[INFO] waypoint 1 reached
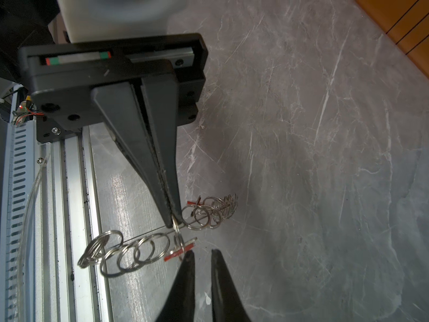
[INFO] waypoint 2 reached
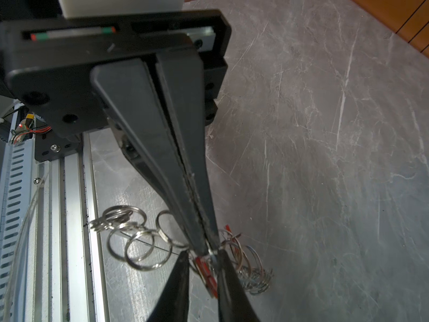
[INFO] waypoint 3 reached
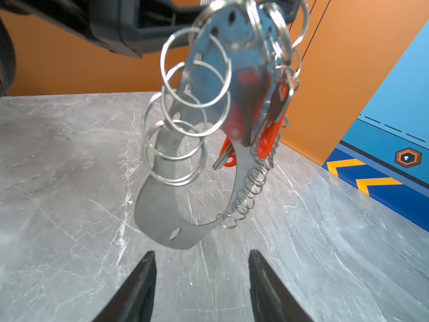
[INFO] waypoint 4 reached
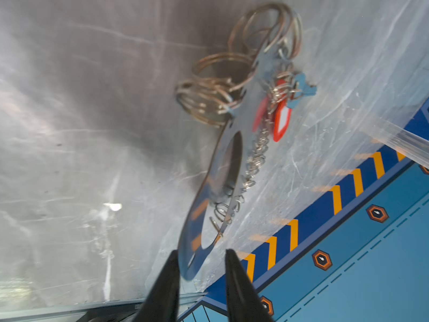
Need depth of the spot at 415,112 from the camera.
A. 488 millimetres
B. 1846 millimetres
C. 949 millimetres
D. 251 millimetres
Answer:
A
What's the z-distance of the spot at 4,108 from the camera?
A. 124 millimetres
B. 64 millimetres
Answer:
B
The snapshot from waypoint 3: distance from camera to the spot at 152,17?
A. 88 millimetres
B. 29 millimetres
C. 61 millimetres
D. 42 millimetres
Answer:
C
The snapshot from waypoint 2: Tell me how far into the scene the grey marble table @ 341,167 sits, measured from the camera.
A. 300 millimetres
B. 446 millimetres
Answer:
A
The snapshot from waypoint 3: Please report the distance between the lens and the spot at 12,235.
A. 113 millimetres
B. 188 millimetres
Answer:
B
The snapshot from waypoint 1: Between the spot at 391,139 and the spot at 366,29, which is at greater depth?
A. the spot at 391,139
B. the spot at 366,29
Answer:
B
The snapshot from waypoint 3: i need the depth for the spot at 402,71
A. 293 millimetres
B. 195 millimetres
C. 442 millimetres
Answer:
C
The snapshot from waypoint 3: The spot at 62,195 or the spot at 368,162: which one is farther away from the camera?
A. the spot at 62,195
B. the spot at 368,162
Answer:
B
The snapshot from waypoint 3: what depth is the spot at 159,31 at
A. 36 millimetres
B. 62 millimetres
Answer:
B
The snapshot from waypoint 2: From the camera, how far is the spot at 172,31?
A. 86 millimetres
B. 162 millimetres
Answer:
A
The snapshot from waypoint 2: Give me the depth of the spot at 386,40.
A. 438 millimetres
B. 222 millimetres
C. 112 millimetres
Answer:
A
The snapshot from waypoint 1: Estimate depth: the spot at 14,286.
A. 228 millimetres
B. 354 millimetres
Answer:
A
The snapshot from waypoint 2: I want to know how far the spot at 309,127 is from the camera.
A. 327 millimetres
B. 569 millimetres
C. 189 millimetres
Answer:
A
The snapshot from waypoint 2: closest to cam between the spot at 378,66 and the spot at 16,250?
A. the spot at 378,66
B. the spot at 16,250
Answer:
B
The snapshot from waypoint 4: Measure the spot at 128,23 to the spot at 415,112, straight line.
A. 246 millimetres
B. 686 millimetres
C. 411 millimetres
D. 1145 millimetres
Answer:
B
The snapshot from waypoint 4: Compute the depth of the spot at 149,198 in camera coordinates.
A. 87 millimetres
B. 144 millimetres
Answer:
B
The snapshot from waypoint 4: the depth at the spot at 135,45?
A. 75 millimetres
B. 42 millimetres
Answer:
A
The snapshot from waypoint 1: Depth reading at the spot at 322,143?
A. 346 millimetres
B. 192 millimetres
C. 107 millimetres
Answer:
A
